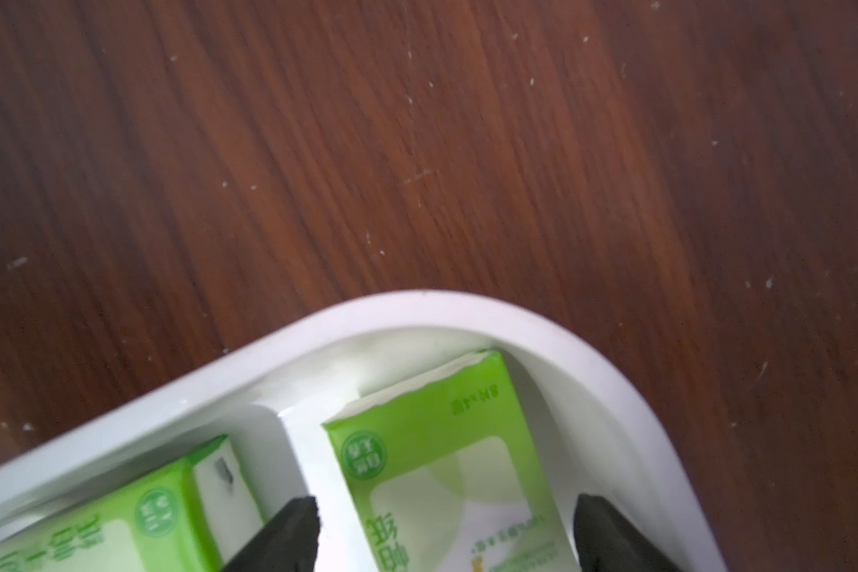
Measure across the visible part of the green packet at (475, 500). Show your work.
Real span: about 5.3 cm
Endpoints: (368, 540), (544, 475)
Span in the image = sqrt((544 - 368)^2 + (540 - 475)^2) = 188 px
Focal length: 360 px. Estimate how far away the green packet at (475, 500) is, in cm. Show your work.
Depth = focal length * real span / span in the image = 360 * 5.3 / 188 = 10.1 cm
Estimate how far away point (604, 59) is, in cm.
12.8
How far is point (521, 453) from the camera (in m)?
0.101
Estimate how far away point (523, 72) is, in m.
0.127
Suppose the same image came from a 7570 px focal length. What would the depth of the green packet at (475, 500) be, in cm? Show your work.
Depth = focal length * real span / span in the image = 7570 * 5.3 / 188 = 213.4 cm
